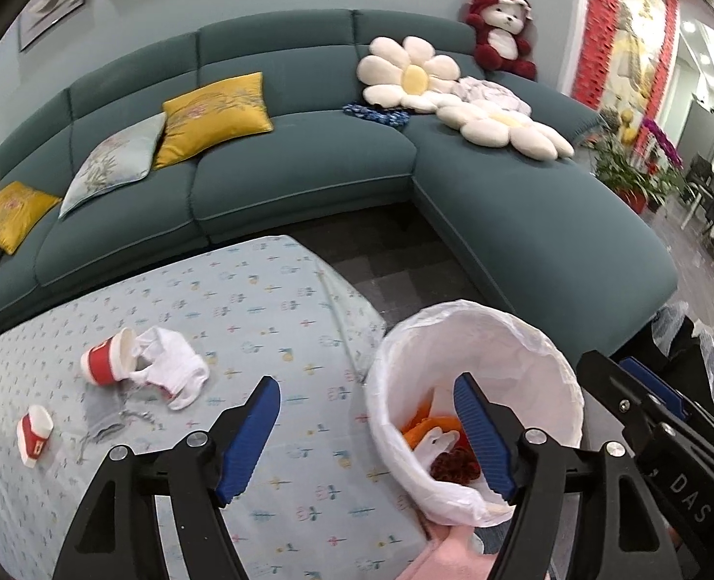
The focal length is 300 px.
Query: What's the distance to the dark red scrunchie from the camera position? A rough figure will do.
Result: 363 millimeters
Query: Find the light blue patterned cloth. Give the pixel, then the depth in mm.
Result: 247,323, 365 millimeters
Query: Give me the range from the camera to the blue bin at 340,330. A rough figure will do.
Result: no blue bin visible
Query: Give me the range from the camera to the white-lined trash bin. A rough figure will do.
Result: 313 millimeters
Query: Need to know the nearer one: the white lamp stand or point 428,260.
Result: not in this picture
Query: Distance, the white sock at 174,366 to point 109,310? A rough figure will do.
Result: 225 millimeters
